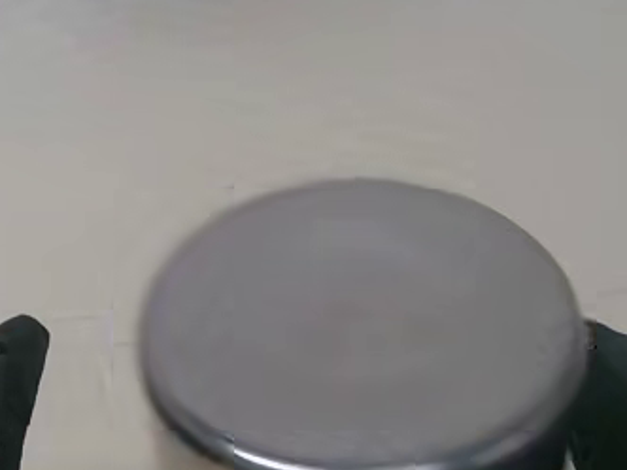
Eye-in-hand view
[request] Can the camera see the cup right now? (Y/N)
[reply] Y
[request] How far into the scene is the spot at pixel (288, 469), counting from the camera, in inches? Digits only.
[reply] 2.6
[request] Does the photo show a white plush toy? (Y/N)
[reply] N
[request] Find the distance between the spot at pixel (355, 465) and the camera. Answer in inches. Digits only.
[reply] 2.6
